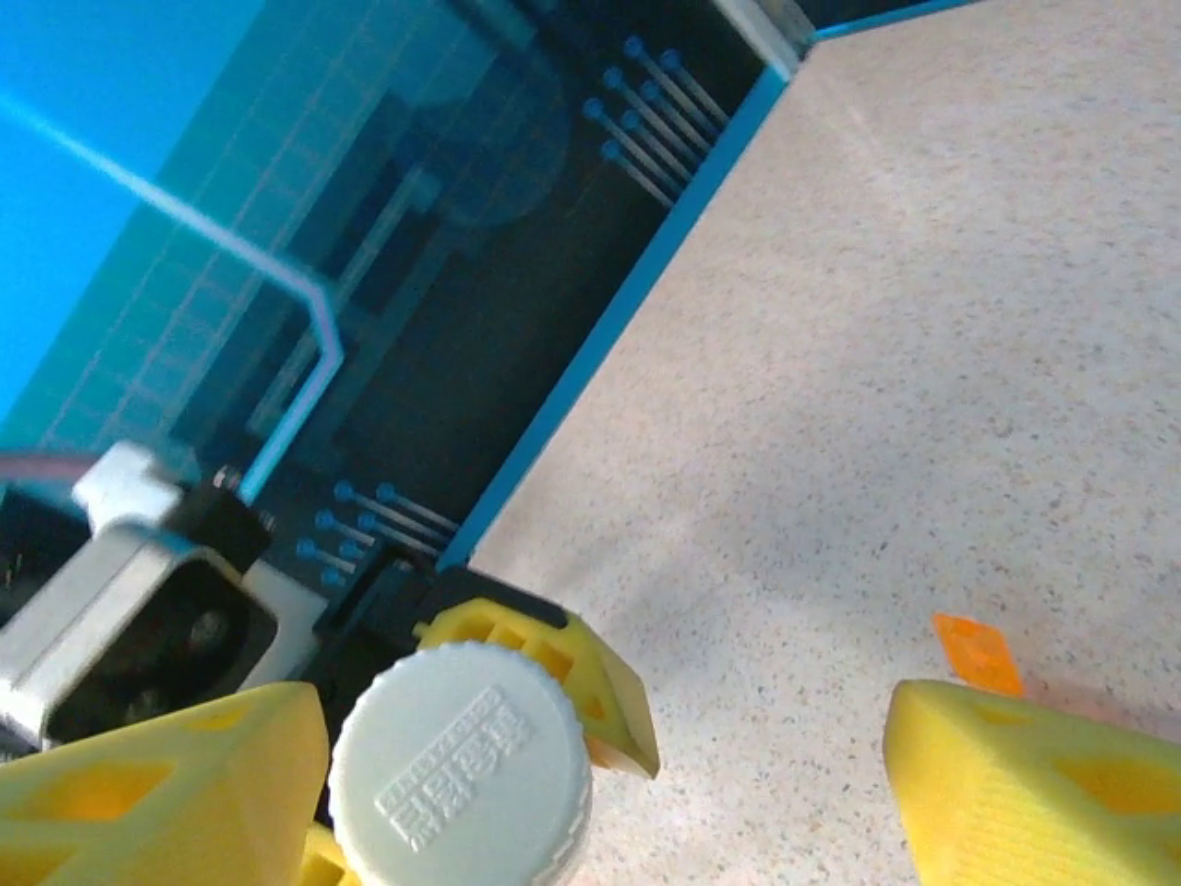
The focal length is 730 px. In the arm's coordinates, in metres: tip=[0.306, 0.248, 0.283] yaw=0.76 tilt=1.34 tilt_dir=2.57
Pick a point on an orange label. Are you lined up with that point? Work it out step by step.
Orange label: pixel (978, 654)
Spot straight below the gripper: below the image
Gap right in the image ≈ -0.014 m
Gap up in the image ≈ 0.104 m
Image right, in the arm's axes = (cos(yaw), sin(yaw)) = (cos(0.76), sin(0.76)) = (0.725, 0.689)
Image up, in the arm's axes = (-sin(yaw), cos(yaw)) = (-0.689, 0.725)
Move = gap right * image right + gap up * image up = -0.014 * (0.725, 0.689) + 0.104 * (-0.689, 0.725) = (-0.082, 0.066) m
Target = tip + move = (0.306, 0.248) + (-0.082, 0.066) = (0.224, 0.314) m
Length of the move = sqrt((-0.082)^2 + 0.066^2) = 0.105 m
Lined up (within 0.02 m)? 0.105 >= 0.02, so no
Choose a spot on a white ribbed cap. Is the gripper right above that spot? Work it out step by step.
White ribbed cap: pixel (462, 766)
Spot straight below the gripper: below the image
Gap right in the image ≈ -0.033 m
Gap up in the image ≈ 0.003 m
Image right, in the arm's axes = (cos(yaw), sin(yaw)) = (cos(0.76), sin(0.76)) = (0.725, 0.689)
Image up, in the arm's axes = (-sin(yaw), cos(yaw)) = (-0.689, 0.725)
Move = gap right * image right + gap up * image up = -0.033 * (0.725, 0.689) + 0.003 * (-0.689, 0.725) = (-0.026, -0.021) m
Target = tip + move = (0.306, 0.248) + (-0.026, -0.021) = (0.280, 0.227) m
Length of the move = sqrt((-0.026)^2 + (-0.021)^2) = 0.033 m
Lined up (within 0.02 m)? 0.033 >= 0.02, so no
